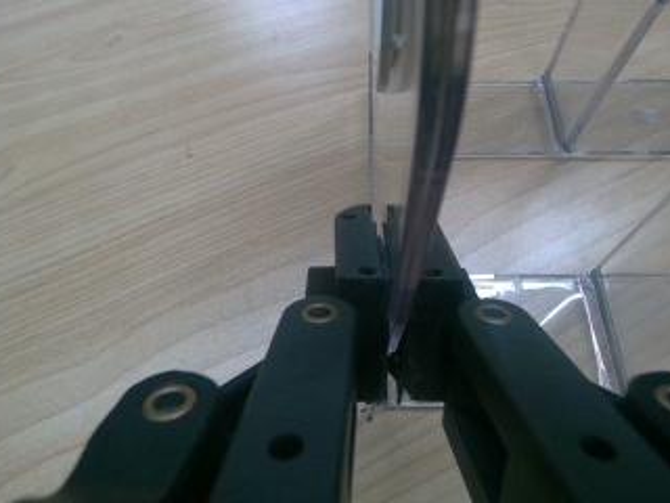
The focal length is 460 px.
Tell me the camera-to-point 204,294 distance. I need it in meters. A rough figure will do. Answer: Roughly 0.17 m
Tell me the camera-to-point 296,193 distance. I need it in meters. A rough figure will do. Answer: Roughly 0.19 m
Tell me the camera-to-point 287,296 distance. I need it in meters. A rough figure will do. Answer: Roughly 0.17 m
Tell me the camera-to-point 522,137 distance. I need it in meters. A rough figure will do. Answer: Roughly 0.19 m
